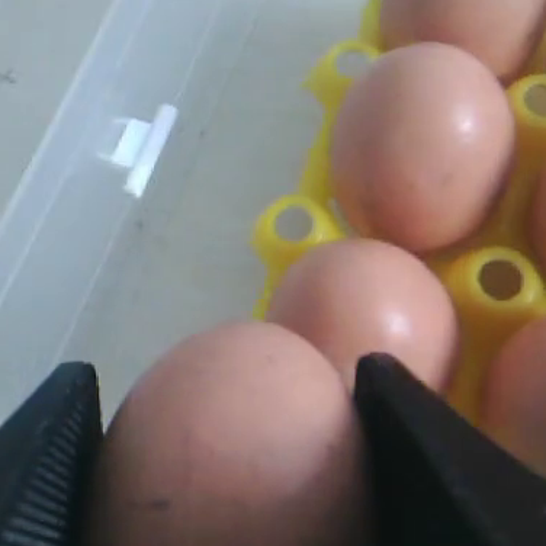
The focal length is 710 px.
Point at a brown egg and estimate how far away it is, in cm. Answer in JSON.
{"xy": [235, 484], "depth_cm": 8.6}
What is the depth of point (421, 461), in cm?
8.6
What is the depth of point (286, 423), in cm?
9.0
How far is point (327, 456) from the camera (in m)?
0.091
